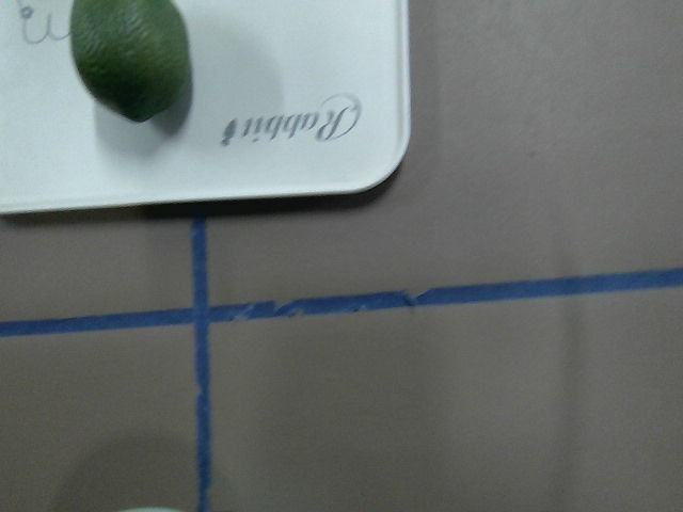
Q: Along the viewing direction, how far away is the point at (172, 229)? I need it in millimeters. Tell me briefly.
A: Looking through the camera, the point at (172, 229) is about 309 mm away.
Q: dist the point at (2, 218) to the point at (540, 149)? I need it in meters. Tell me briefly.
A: Straight-line distance, the point at (2, 218) to the point at (540, 149): 0.346 m.
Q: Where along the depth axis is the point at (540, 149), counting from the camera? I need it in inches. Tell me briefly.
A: The point at (540, 149) lies at roughly 10.9 in from the camera.
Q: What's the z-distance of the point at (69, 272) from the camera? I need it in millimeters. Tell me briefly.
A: Along the camera's viewing axis, the point at (69, 272) is 319 mm out.
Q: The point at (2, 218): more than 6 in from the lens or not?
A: Yes.
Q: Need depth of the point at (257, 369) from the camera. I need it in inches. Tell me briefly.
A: Measured from the camera, the point at (257, 369) is 11.5 in away.
